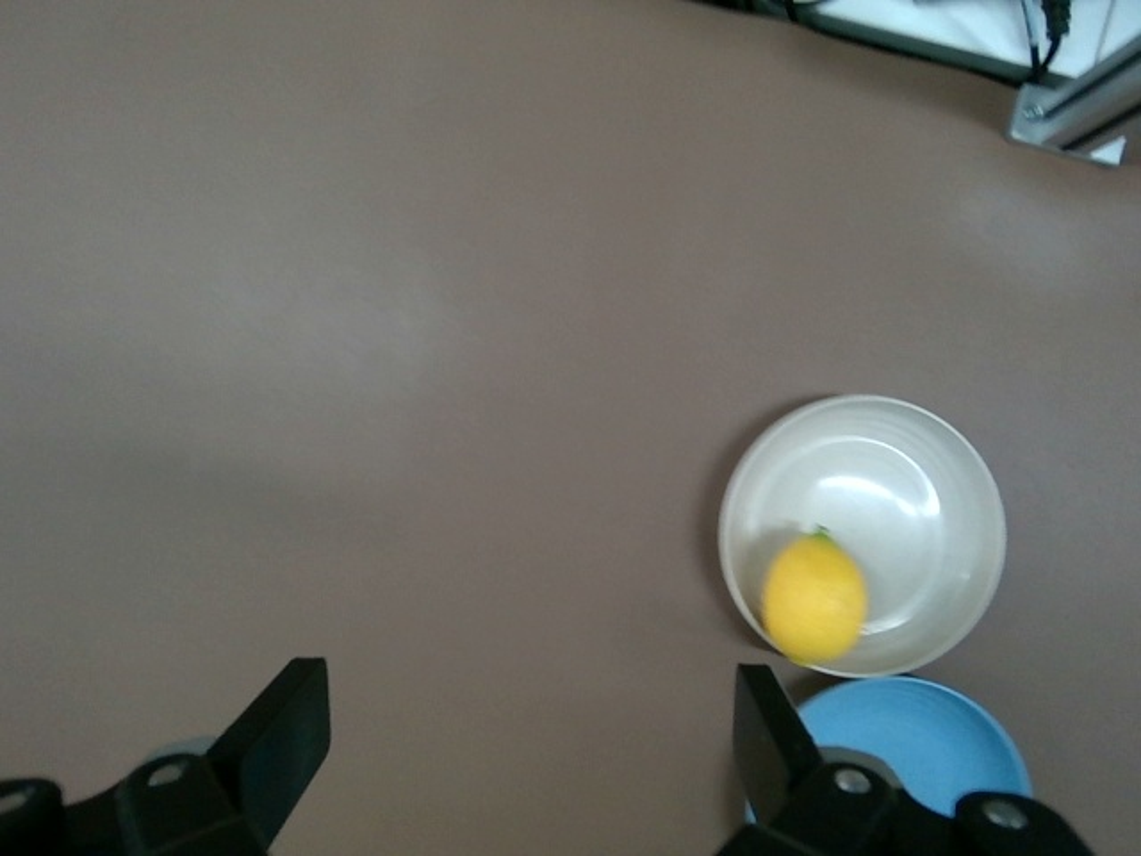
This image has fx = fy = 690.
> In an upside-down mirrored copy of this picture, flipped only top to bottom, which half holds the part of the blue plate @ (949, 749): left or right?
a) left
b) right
b
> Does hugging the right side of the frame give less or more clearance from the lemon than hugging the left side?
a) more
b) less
b
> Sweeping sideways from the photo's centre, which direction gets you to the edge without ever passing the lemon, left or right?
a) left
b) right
a
